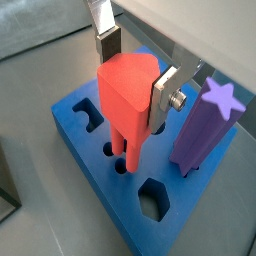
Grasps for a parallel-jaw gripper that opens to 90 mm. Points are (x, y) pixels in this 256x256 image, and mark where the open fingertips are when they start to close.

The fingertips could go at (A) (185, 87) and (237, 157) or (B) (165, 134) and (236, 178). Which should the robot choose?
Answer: A

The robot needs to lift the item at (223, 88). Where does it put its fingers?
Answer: [[183, 99], [233, 145]]

